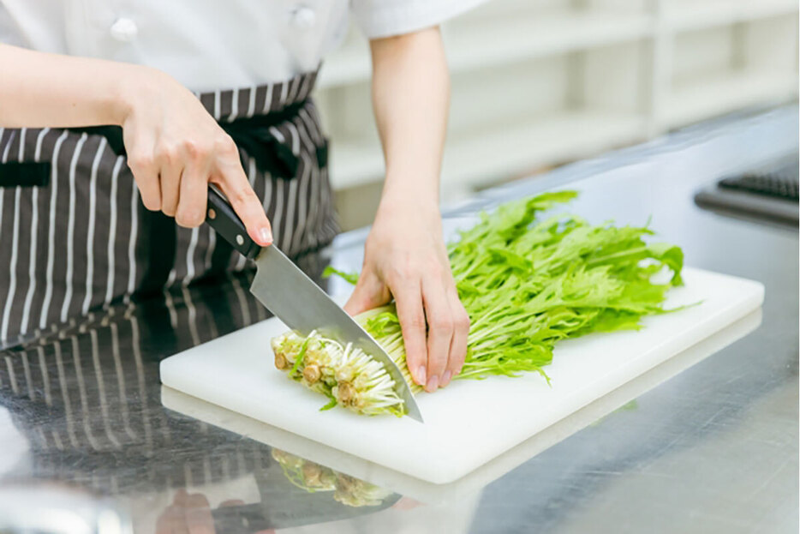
**Question:** Tell which is farther away: the chef's knife near (298, 295) or the surface at (100, 241). Format: JSON
**Answer:** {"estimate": "surface at (100, 241)"}

**Question:** From this vantage point, how far off is the surface at (46, 171)? Give it in meters. Format: JSON
**Answer:** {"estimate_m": 1.42}

**Question:** From the camera, how far is the mizuna greens near (505, 301)? Give it in meters. Format: JSON
**Answer:** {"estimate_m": 1.30}

